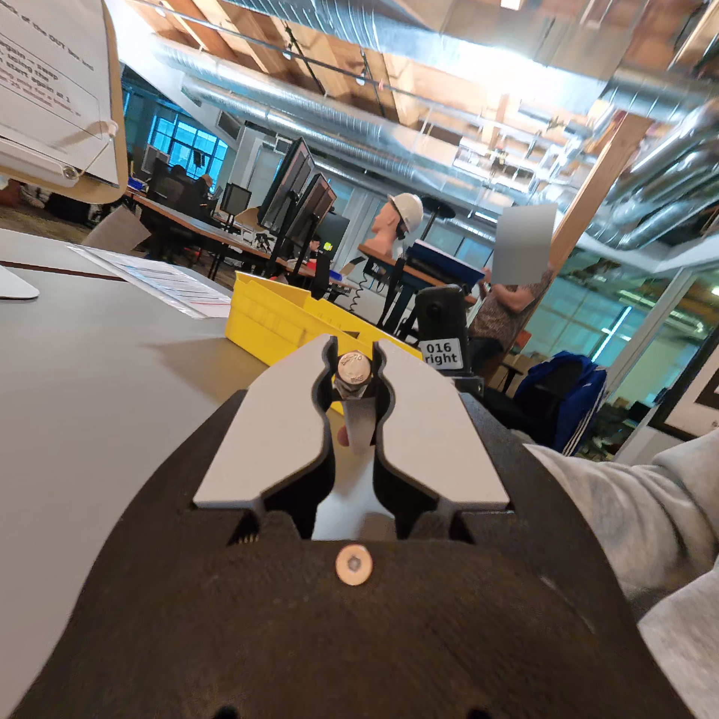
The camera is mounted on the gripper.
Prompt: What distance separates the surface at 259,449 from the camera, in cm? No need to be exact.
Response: 7 centimetres

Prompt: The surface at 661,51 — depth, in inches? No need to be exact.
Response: 84 inches

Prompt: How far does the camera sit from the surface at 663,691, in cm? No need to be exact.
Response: 4 centimetres

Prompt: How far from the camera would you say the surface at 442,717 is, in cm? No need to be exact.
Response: 4 centimetres

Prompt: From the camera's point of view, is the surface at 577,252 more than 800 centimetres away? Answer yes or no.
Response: no

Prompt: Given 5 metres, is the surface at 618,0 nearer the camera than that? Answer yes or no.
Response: yes

